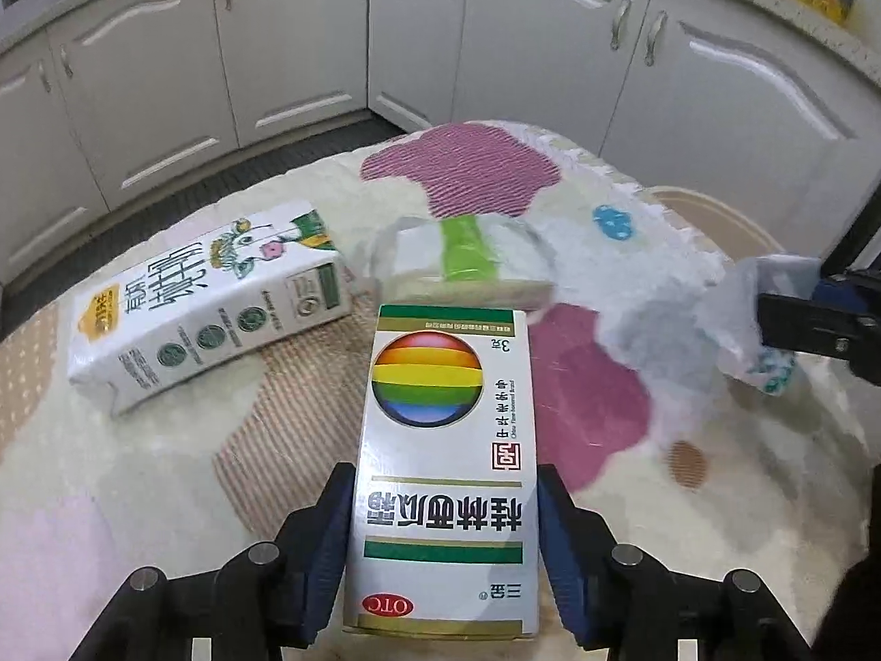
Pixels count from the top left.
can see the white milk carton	yes
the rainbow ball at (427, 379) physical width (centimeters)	3.3
